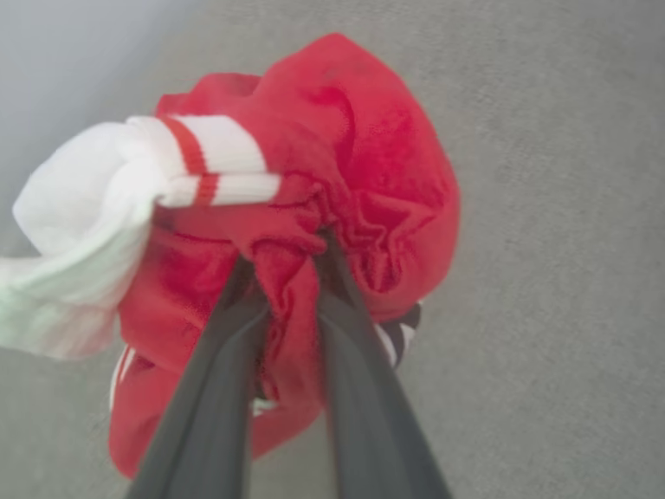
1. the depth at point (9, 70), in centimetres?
37.7 centimetres.
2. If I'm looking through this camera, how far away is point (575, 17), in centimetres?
30.4 centimetres.
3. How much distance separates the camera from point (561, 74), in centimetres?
29.0 centimetres.
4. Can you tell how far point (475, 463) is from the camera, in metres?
0.232 metres.
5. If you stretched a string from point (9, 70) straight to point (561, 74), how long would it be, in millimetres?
488 millimetres.
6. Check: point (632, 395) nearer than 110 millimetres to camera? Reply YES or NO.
NO.
